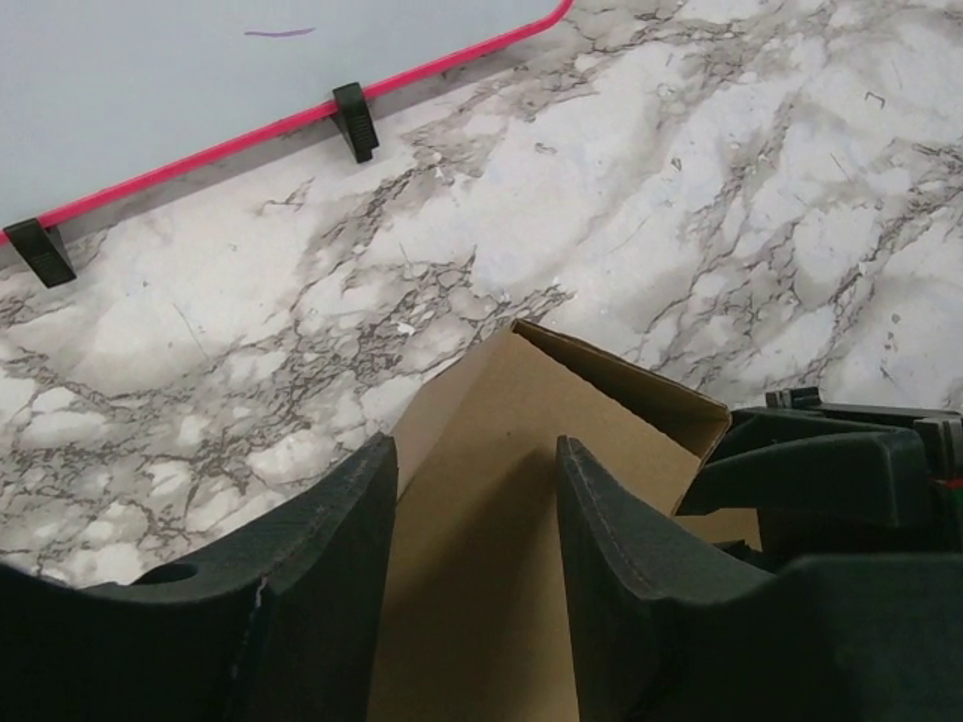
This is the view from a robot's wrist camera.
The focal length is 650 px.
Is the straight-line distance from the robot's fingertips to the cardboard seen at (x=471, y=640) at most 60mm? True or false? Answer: True
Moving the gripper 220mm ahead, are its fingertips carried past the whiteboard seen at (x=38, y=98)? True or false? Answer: True
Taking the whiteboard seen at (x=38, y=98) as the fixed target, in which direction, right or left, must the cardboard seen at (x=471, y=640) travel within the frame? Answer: Left
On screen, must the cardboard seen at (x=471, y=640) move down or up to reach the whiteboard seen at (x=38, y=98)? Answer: Up
